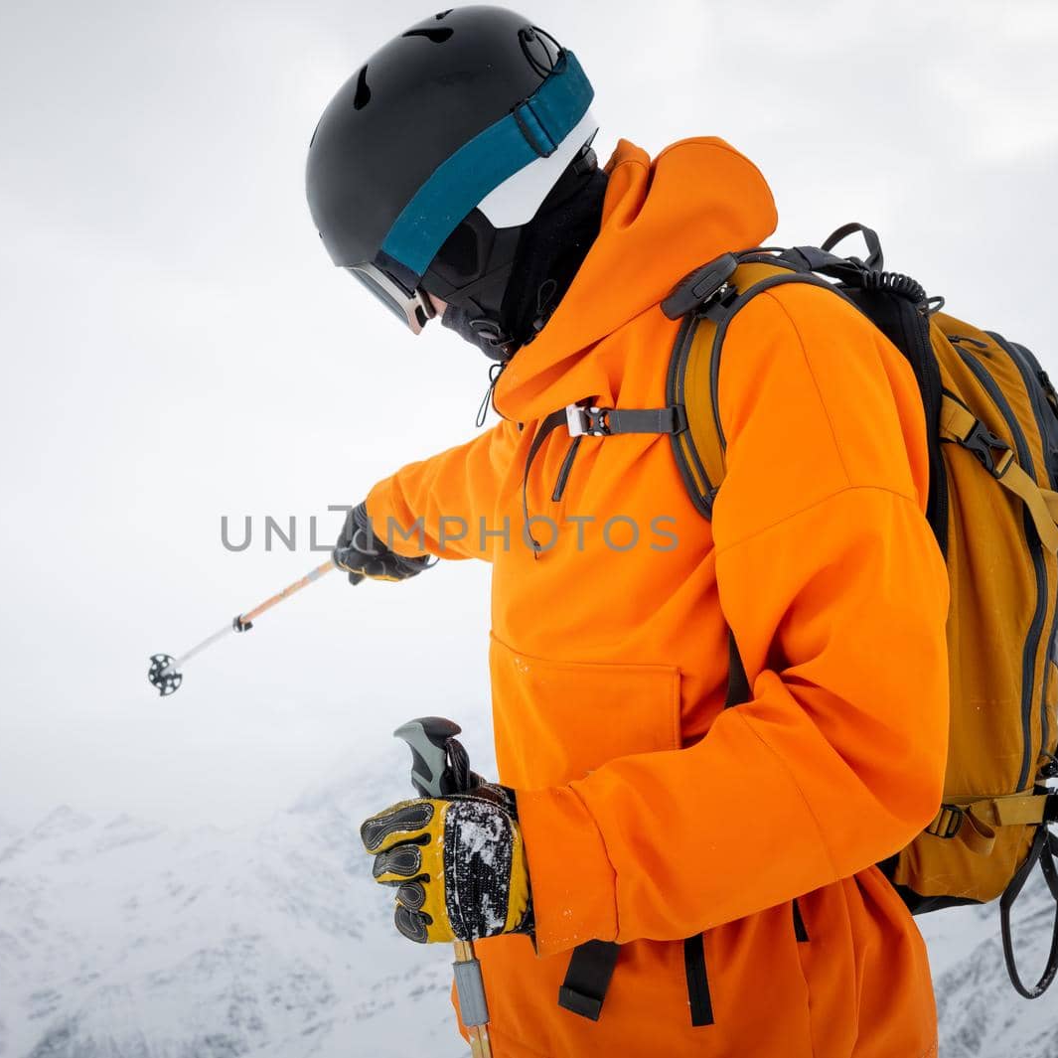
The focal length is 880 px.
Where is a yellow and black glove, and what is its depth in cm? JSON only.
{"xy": [453, 864], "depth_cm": 55.0}
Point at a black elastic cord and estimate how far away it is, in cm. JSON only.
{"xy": [530, 463], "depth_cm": 75.0}
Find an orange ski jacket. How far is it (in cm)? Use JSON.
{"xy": [661, 654], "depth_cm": 63.2}
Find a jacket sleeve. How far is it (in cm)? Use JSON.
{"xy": [801, 658], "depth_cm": 54.9}
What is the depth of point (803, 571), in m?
0.530
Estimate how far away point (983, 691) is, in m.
0.657
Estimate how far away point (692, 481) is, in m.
0.610
